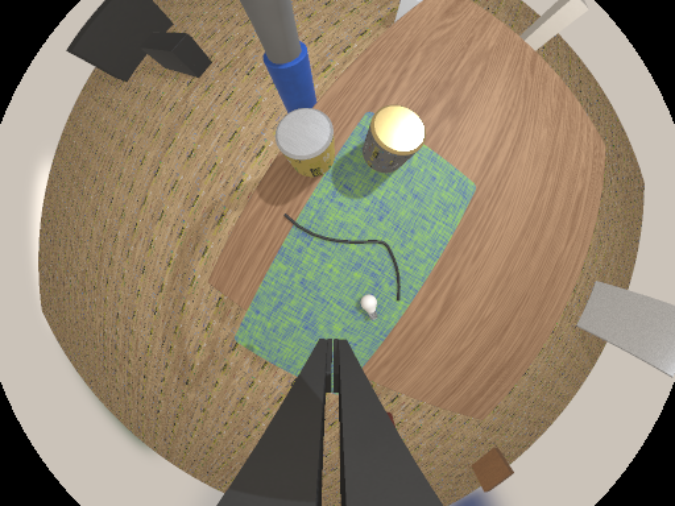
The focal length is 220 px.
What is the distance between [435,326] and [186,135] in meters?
1.800

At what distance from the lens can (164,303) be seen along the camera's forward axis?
1351 mm

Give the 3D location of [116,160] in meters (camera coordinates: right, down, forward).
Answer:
(-2.008, -0.845, 1.201)

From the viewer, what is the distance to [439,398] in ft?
1.369

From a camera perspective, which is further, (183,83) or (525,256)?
(183,83)

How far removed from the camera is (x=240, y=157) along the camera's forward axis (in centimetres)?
122.6

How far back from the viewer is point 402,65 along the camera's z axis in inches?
12.92

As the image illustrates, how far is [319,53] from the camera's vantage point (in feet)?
3.693

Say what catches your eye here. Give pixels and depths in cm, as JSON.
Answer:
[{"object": "bulb", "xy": [369, 306], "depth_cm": 35.8}, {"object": "can", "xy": [306, 141], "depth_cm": 24.7}]

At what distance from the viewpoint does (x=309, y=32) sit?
1.093 m

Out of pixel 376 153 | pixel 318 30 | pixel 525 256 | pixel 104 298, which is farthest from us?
pixel 104 298

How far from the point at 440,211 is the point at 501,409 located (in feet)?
8.383

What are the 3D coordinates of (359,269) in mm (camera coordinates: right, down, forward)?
(37, 28, 378)

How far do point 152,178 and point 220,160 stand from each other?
659mm

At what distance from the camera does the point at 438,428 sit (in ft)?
4.908

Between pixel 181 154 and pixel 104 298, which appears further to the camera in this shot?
pixel 104 298

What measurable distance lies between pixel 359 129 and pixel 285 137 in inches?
6.33

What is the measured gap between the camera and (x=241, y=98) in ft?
3.840
